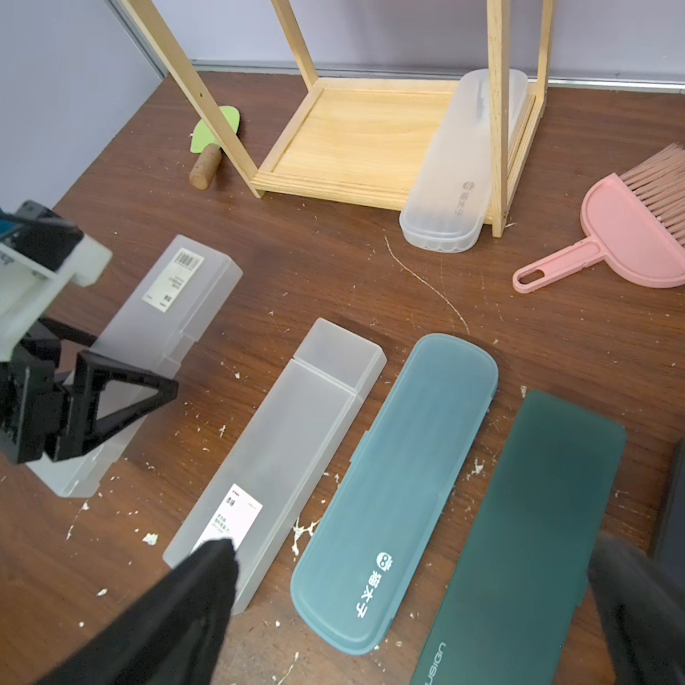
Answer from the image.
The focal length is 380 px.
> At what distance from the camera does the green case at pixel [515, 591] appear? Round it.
Around 0.24m.
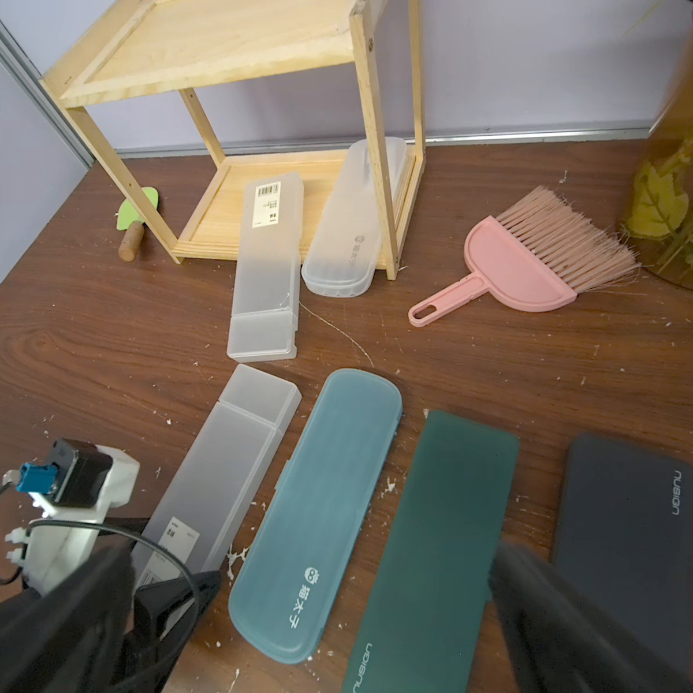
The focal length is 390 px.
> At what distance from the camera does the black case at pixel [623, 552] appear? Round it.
Around 0.24m.
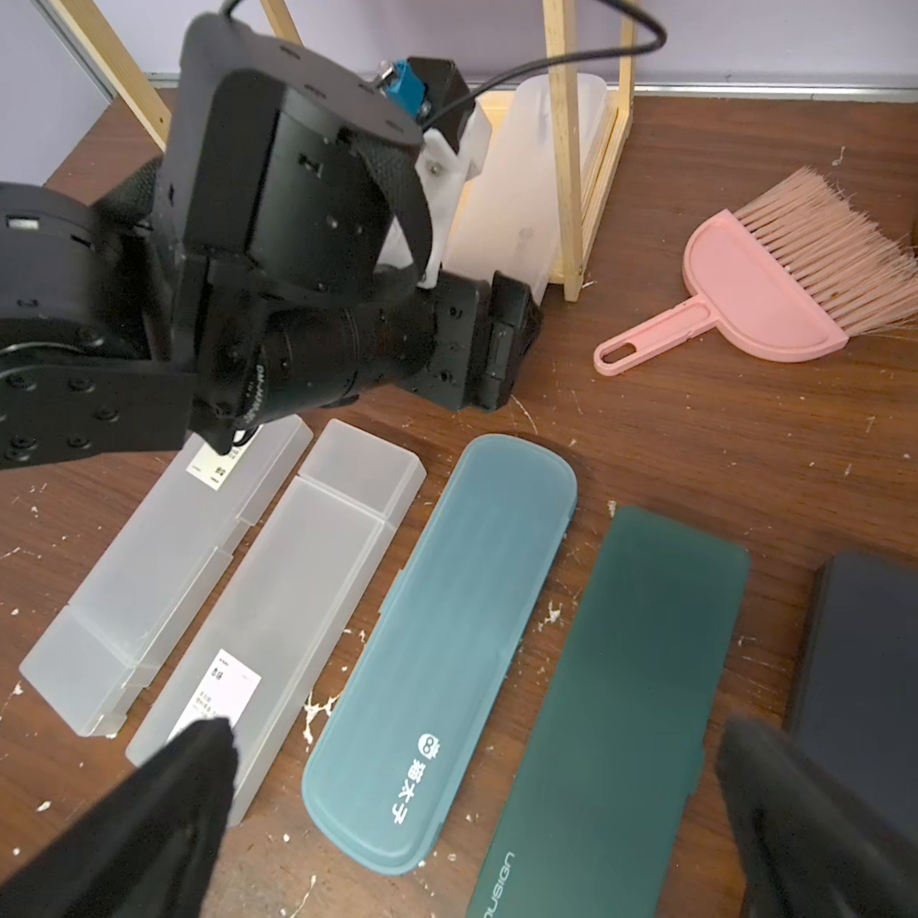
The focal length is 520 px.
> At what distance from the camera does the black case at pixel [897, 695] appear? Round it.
Around 0.23m.
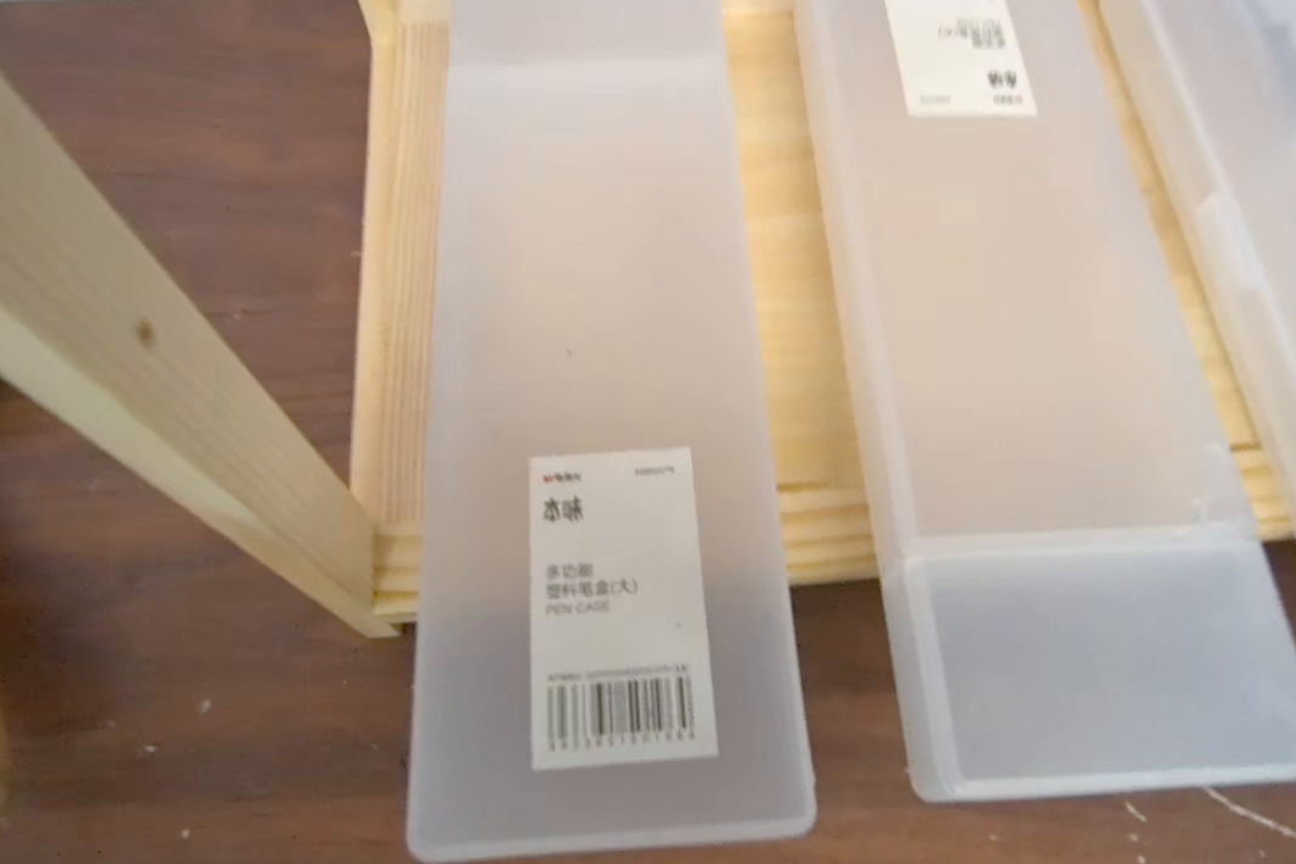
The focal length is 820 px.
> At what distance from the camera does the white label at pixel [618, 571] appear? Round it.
Around 0.16m.
